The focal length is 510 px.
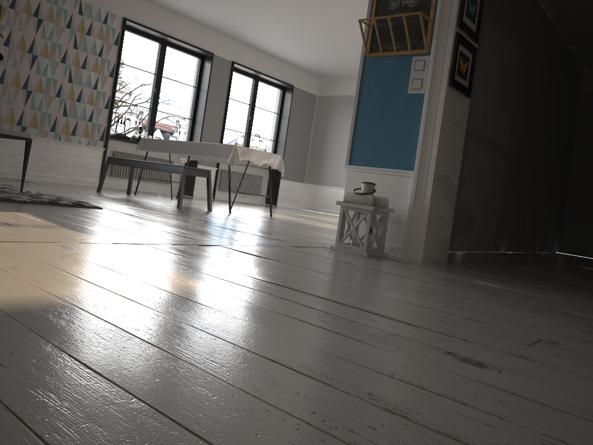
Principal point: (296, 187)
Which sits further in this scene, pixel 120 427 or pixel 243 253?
pixel 243 253

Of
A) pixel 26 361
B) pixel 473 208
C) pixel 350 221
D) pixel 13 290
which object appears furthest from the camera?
pixel 473 208

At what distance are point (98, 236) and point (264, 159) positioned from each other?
3889mm

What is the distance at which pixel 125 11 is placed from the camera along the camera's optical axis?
25.8ft

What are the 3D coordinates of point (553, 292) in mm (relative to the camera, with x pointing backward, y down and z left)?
(-2777, 571, -1392)

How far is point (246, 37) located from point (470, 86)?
6335mm

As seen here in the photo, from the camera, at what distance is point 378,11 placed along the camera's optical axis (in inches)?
148

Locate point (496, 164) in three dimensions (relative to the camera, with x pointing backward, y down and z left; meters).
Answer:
(-5.53, -0.25, -2.16)

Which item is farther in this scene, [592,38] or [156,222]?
[592,38]

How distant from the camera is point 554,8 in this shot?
6213 mm

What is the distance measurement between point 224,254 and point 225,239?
63cm

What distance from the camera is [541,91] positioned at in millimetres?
6566

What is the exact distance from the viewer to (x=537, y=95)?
6.45 meters

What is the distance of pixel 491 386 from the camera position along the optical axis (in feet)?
3.44

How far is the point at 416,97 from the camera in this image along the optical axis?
351cm

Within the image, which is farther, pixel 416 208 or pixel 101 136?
pixel 101 136

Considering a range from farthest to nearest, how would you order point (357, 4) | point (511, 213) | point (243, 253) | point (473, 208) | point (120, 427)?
point (357, 4) > point (511, 213) > point (473, 208) > point (243, 253) > point (120, 427)

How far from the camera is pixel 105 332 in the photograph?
1032 mm

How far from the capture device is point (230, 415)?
2.44 feet

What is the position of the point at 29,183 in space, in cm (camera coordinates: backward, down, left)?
(-596, -4, 311)

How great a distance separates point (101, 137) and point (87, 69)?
3.31 feet

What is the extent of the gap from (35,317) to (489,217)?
5189mm

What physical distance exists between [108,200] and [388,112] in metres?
3.01
